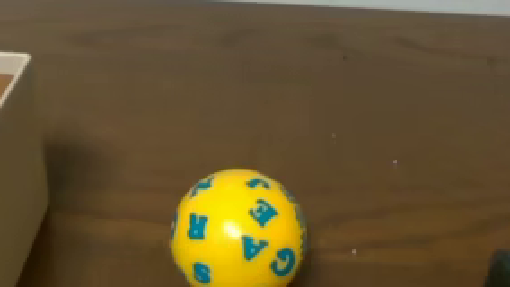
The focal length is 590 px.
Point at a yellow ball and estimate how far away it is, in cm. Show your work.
Pixel: (237, 225)
Edges: (178, 206), (299, 266)
Size in the image = √((299 − 178)² + (266 − 206)²) = 135 px
Physical size ≈ 6.2 cm
Distance from the camera = focal length × physical size ÷ size in the image = 590 × 6.2 ÷ 135 = 27.1 cm
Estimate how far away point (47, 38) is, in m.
0.525
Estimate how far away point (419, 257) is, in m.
0.322
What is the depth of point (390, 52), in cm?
52.8
